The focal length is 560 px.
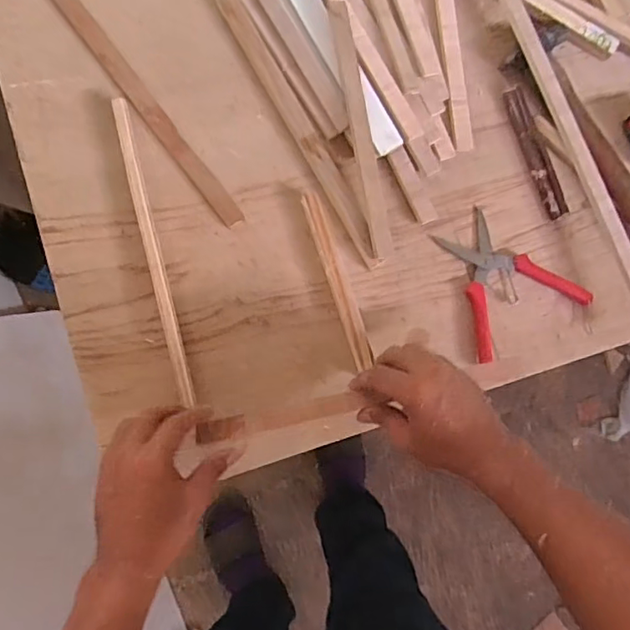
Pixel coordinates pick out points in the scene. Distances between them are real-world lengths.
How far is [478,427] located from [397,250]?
0.235 meters

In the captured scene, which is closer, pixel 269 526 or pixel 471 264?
pixel 471 264

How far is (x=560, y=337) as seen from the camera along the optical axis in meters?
0.661

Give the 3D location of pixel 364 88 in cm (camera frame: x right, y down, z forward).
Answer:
(5.6, -25.2, 62.9)

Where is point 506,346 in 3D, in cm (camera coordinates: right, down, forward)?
(22.2, 3.6, 65.2)

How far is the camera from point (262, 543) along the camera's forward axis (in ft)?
4.525

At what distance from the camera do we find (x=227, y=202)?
609 millimetres

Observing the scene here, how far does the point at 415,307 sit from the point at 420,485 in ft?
2.992

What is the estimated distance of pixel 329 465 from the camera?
4.430 feet

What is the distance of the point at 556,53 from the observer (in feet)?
2.283

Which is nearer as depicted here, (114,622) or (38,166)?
(114,622)

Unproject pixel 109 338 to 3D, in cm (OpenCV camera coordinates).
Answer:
(-21.2, 2.5, 58.3)

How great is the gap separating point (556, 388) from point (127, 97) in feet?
4.292

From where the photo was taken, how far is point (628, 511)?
59.11 inches

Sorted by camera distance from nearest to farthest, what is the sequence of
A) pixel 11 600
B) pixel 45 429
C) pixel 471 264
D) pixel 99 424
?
pixel 99 424 < pixel 471 264 < pixel 11 600 < pixel 45 429

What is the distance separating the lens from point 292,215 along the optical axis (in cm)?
62.6

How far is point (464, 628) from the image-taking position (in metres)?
1.385

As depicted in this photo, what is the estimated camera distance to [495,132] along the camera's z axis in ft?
2.212

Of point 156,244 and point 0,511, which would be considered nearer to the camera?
point 156,244

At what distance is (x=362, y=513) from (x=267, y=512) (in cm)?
35.2

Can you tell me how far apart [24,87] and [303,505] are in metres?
1.077

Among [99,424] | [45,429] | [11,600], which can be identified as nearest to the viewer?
[99,424]

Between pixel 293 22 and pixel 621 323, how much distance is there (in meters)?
0.508
